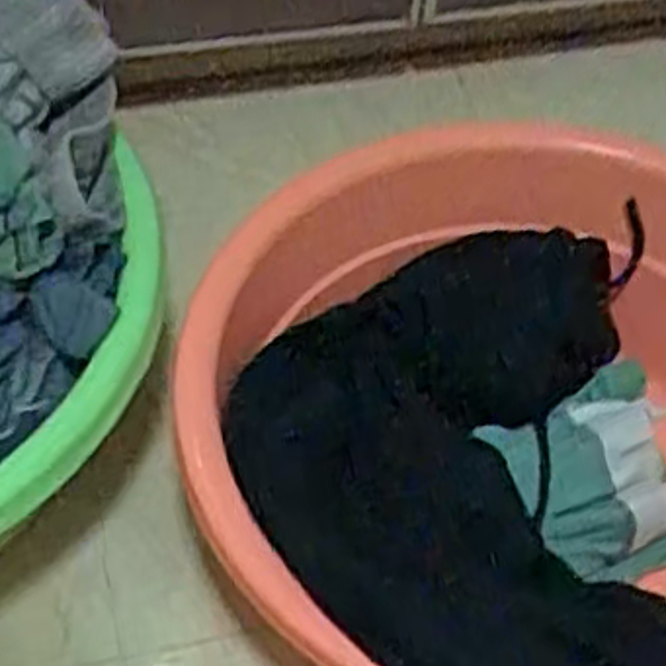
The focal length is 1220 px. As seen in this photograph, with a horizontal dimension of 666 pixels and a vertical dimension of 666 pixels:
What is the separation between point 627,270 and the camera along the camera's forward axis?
0.677 m

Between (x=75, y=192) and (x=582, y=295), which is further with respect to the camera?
(x=582, y=295)

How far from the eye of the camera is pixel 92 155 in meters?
0.593

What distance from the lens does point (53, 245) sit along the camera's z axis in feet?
1.900

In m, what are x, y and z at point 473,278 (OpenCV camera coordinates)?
(0.075, -0.029, 0.655)

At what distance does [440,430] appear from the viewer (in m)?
0.622

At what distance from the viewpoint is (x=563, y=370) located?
656 mm

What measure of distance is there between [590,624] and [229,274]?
9.57 inches

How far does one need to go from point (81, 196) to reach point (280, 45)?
0.259 meters

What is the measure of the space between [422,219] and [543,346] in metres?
0.094

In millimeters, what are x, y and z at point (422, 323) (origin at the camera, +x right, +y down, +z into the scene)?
(46, -5, 631)

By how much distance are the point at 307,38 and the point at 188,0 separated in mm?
106

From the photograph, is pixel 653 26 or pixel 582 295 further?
pixel 653 26

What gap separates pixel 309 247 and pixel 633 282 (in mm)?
183

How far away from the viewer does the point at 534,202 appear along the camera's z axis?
664 mm

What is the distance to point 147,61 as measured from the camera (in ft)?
2.554

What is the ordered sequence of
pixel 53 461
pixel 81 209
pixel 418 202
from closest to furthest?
pixel 53 461
pixel 81 209
pixel 418 202

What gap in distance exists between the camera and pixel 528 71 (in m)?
0.888

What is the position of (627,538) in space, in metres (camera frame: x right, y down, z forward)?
(0.146, 0.102, 0.604)

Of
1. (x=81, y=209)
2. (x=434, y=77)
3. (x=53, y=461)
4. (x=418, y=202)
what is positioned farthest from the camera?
(x=434, y=77)

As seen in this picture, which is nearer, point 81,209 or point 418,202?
point 81,209

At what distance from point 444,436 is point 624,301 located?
0.141 meters

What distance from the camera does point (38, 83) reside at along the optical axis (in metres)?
0.612
